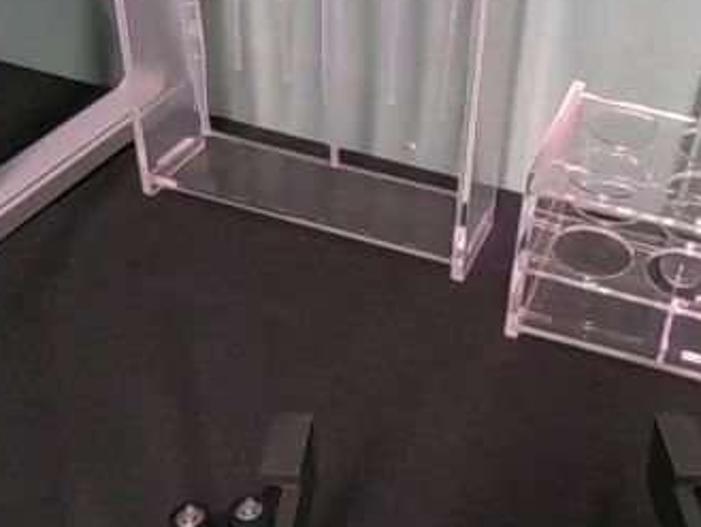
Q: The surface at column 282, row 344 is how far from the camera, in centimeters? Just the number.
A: 31.2
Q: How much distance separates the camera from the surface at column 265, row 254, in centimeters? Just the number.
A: 35.1
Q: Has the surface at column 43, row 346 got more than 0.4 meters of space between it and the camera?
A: No.
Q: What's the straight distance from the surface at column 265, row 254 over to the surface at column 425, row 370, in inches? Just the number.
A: 3.5
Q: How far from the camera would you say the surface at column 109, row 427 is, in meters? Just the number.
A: 0.284
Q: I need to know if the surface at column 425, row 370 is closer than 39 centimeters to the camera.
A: Yes.
